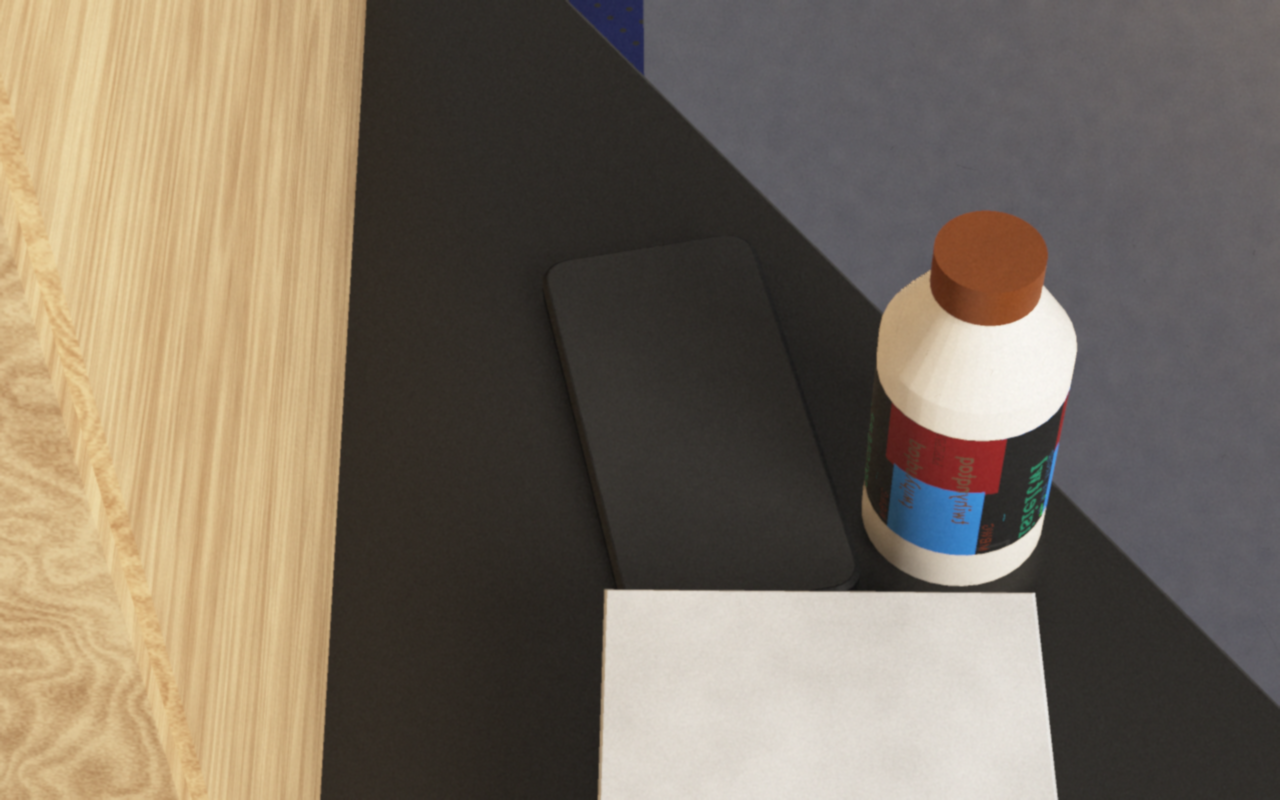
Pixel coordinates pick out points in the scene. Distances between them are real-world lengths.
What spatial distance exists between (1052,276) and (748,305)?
482 millimetres

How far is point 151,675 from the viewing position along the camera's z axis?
17.33 inches

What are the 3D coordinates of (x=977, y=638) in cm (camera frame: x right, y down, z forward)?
(9.0, 6.3, 63.6)

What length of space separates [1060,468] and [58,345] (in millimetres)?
971

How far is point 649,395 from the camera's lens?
0.737 meters

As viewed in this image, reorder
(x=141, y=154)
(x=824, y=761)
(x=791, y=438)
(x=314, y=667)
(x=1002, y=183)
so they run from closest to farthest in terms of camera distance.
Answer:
(x=141, y=154) < (x=824, y=761) < (x=314, y=667) < (x=791, y=438) < (x=1002, y=183)

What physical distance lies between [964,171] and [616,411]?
546mm

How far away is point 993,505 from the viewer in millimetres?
671

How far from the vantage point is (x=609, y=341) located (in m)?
0.751

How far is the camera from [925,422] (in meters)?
0.650

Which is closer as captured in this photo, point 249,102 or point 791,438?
point 249,102

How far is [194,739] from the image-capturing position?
0.463 m

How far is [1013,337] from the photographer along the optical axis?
634 mm

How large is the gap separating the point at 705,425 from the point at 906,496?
78mm

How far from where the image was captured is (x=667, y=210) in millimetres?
799

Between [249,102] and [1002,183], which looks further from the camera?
[1002,183]

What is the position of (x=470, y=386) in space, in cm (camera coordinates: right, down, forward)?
(-5.3, -0.4, 75.1)

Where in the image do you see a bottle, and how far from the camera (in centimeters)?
(968, 405), 63.9 centimeters
